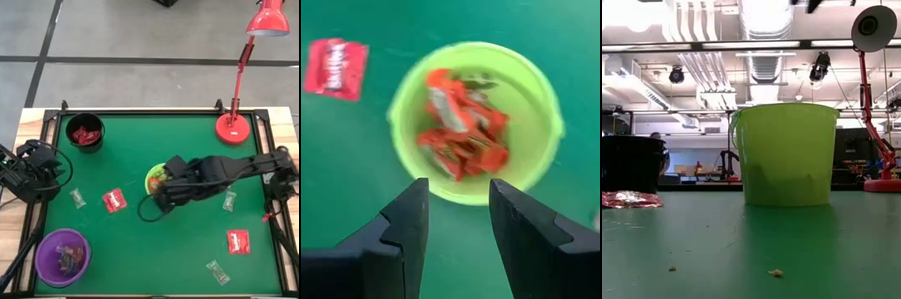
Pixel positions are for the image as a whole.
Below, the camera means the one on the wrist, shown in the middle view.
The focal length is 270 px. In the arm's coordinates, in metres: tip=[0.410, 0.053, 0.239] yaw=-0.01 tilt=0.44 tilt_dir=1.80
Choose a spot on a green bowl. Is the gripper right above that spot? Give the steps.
Green bowl: at (540, 158)
Where the gripper would land: (468, 176)
Gap right in the picture ≈ 0.064 m
Gap up in the picture ≈ 0.020 m
Picture right, in the arm's axes = (cos(yaw), sin(yaw)) = (cos(-0.01), sin(-0.01)) = (1.000, -0.010)
Picture up, in the arm's axes = (-sin(yaw), cos(yaw)) = (0.010, 1.000)
Move = gap right × picture right + gap up × picture up = 0.064 × (1.000, -0.010) + 0.020 × (0.010, 1.000) = (0.064, 0.019) m
New position = tip + move = (0.410, 0.053) + (0.064, 0.019) = (0.474, 0.072) m
Length of the move = √(0.064² + 0.019²) = 0.067 m
Lined up (within 0.02 m)? 0.067 ≥ 0.02, so no
